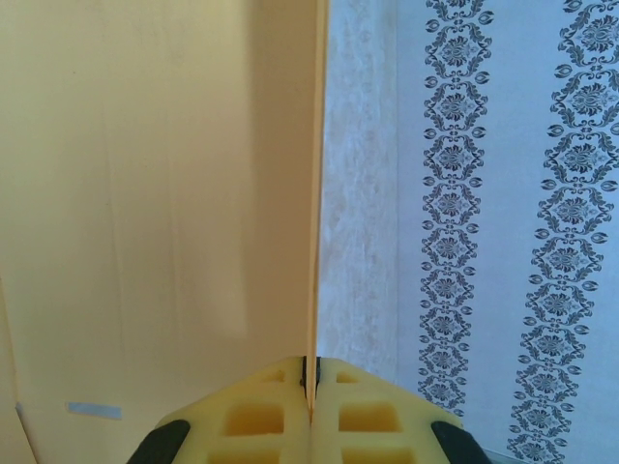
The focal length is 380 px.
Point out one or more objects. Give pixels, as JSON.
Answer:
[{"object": "paper box", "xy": [145, 193]}]

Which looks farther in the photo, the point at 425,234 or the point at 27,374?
the point at 425,234

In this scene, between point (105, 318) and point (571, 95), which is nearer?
point (105, 318)

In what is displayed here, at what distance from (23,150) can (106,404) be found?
81mm

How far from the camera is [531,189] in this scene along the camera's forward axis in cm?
43.5

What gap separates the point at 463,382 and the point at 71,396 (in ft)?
1.826

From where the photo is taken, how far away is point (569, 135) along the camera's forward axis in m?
0.402

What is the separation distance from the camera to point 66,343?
0.387 feet

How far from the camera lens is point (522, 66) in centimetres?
40.1

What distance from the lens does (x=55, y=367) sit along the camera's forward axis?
0.120 meters

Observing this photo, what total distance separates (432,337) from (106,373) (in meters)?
0.513

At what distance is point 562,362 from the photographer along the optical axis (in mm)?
481

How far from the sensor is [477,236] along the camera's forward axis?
481 mm

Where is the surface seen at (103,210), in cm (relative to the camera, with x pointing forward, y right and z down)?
(10.7, -5.9, -0.7)

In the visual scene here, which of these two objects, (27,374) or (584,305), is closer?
(27,374)

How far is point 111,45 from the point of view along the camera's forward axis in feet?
0.319

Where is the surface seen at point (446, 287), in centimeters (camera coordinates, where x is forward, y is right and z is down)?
(52.2, 18.8, 7.1)

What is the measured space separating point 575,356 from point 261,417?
0.538 metres
